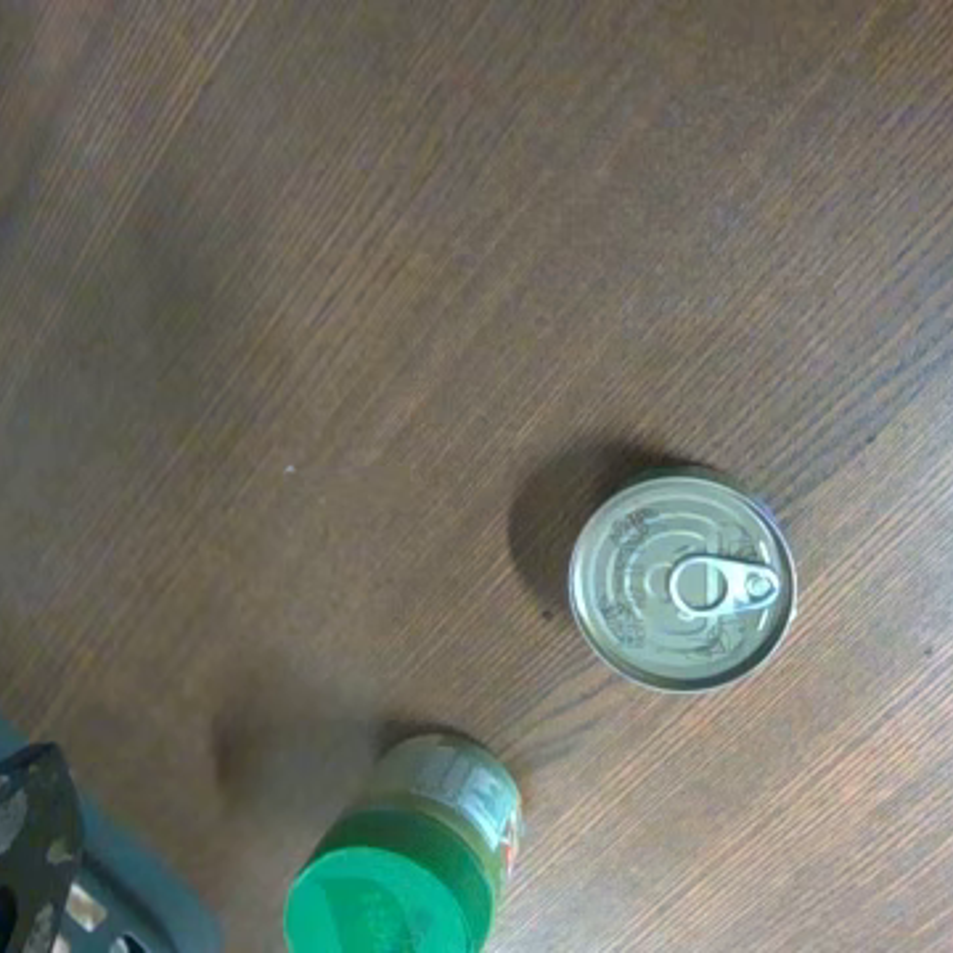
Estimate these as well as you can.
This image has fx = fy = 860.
Query: is the gripper right of the green-lidded jar located at (398,885)
(A) No
(B) Yes
Result: B
Query: What's the approach distance from the fingertips to the green-lidded jar located at (398,885)?
(A) 12.2 centimeters
(B) 6.5 centimeters
(C) 23.0 centimeters
(D) 43.2 centimeters
Result: A
Query: How far do I need to slide sideways to line up with the tin can located at (681,573)?
(A) 5.0 centimeters right
(B) 5.0 centimeters left
Result: A
Query: How far forward along the approach axis does the tin can located at (681,573) sit relative to the gripper's fingertips?
(A) 18.0 centimeters
(B) 38.1 centimeters
(C) 81.0 centimeters
Result: A
